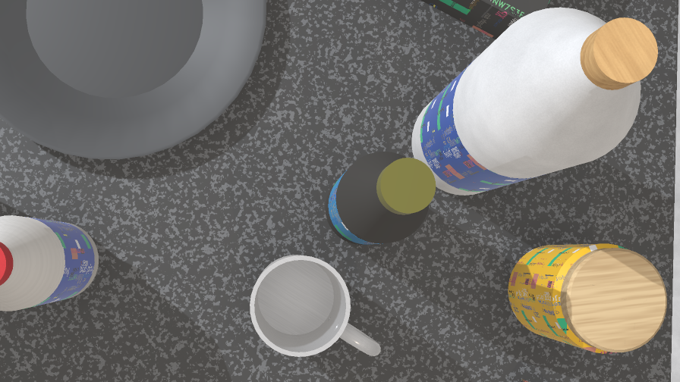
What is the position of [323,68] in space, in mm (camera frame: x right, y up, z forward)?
(-14, 102, 665)

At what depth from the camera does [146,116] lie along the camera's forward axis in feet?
2.098

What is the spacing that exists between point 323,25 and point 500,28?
145mm

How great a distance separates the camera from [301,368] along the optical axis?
0.645 m

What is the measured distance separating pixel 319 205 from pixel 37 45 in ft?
0.854

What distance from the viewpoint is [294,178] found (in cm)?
65.6

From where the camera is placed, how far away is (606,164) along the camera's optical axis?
2.227 ft

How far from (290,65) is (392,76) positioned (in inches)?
3.38

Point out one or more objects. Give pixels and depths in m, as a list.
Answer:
- bottle (380,198): 0.439 m
- mug (304,308): 0.645 m
- jar (589,296): 0.534 m

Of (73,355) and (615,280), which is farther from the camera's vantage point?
(73,355)

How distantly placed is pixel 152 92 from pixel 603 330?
387 millimetres

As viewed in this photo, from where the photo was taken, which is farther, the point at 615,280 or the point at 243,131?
the point at 243,131

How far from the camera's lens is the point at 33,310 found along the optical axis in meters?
0.631

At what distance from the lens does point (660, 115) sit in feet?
2.250

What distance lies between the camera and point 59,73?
2.110 feet

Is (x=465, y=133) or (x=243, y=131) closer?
(x=465, y=133)

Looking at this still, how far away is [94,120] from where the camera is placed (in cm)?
63.5

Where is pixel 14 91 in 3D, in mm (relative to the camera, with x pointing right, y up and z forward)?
(-255, 78, 628)
